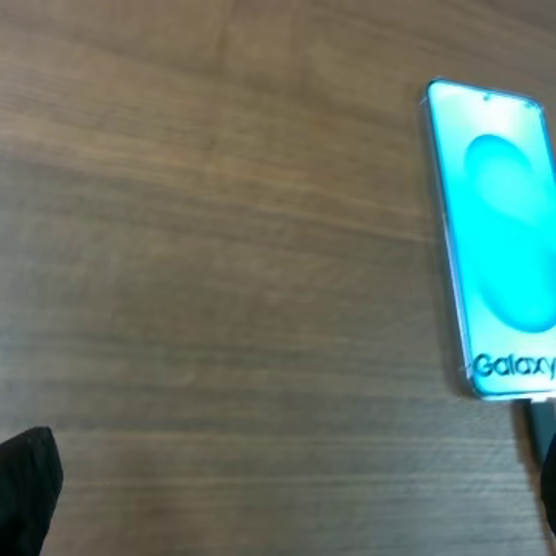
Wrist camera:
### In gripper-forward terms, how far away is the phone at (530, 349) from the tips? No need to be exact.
10 centimeters or so.

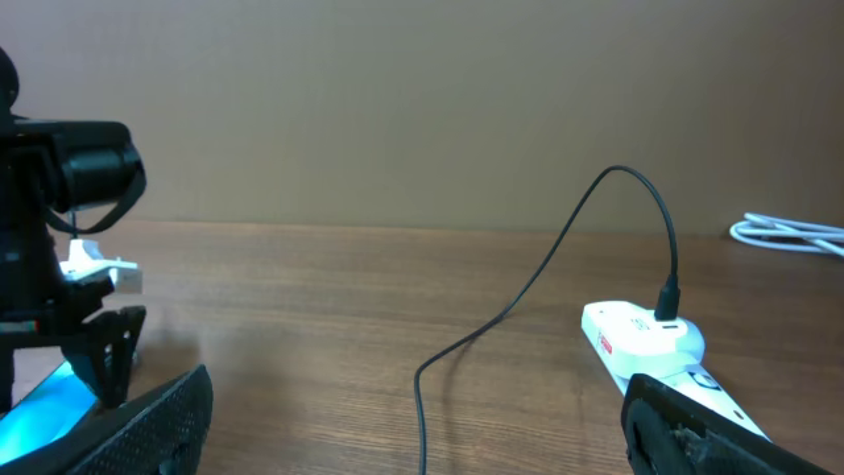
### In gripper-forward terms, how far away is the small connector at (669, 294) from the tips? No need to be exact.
21 centimeters or so.

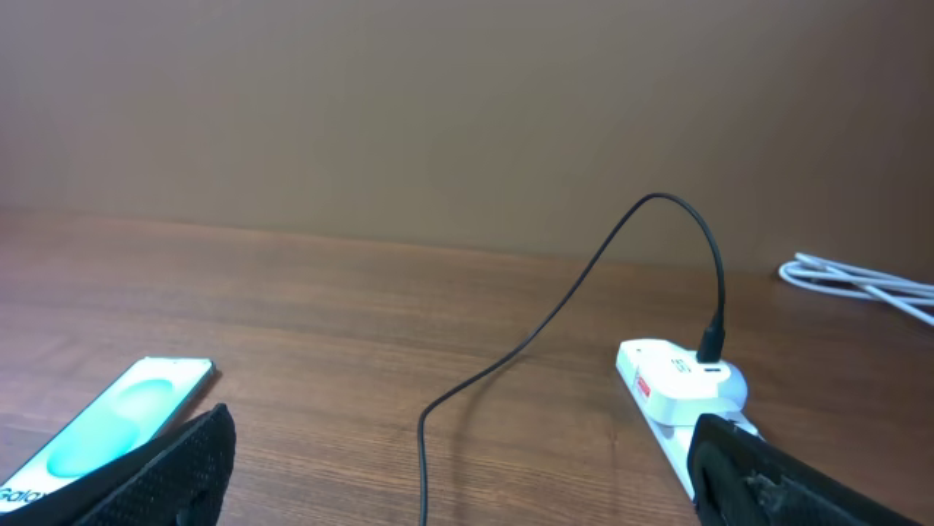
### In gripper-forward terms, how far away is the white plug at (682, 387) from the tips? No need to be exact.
18 centimeters or so.

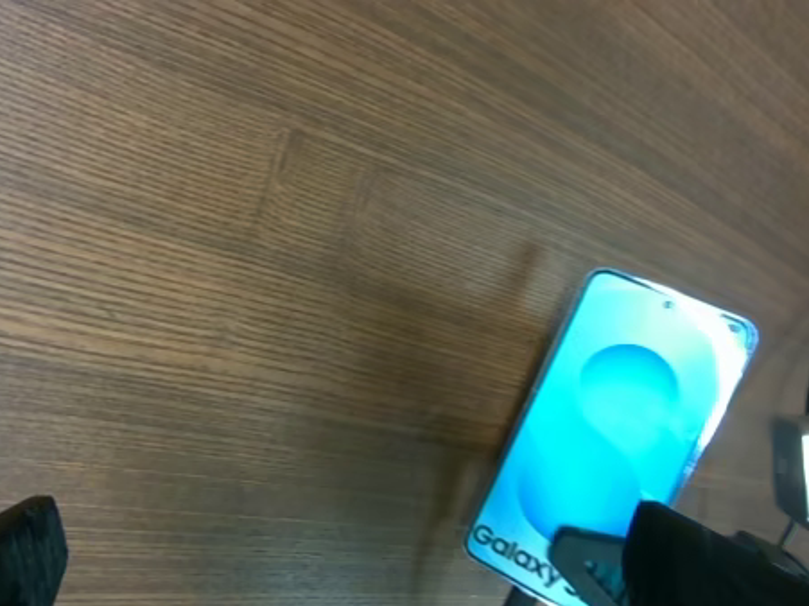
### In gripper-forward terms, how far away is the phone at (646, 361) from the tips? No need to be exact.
13 centimeters or so.

